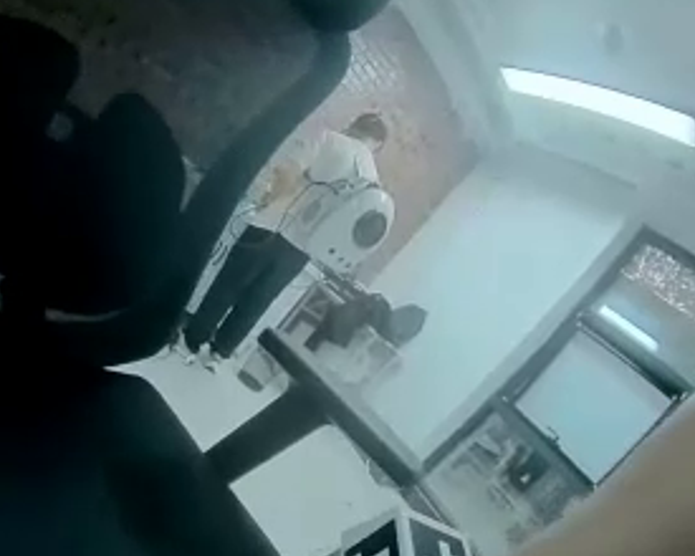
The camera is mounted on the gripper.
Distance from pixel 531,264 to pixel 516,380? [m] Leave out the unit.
0.84
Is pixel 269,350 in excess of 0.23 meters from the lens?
yes
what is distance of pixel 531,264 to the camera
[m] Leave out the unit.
2.75
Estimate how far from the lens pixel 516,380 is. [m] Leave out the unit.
2.60
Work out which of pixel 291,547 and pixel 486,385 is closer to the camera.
pixel 291,547
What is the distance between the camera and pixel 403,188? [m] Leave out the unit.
3.24
